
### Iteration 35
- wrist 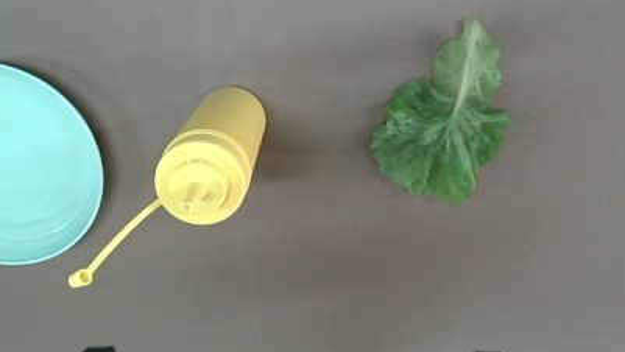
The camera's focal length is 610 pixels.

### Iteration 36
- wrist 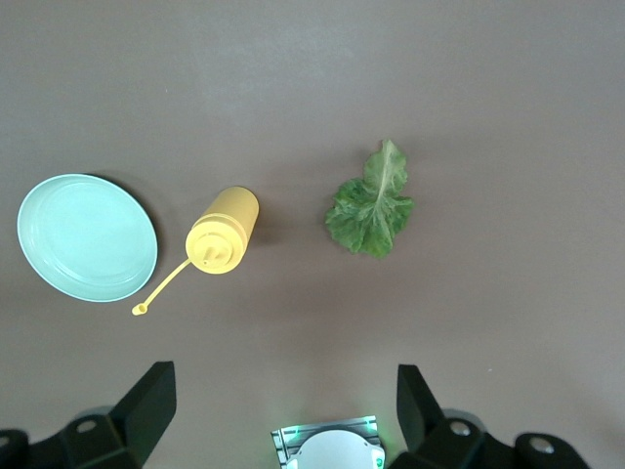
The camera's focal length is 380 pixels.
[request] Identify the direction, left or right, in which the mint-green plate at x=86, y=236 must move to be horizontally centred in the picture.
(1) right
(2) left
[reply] (1)
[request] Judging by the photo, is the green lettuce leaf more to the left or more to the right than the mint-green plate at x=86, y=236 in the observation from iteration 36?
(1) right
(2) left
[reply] (1)
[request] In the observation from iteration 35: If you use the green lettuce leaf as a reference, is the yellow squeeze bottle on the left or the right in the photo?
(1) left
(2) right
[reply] (1)
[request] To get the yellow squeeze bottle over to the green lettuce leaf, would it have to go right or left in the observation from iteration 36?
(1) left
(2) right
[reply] (2)
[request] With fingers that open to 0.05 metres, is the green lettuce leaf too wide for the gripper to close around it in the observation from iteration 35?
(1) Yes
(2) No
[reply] (1)
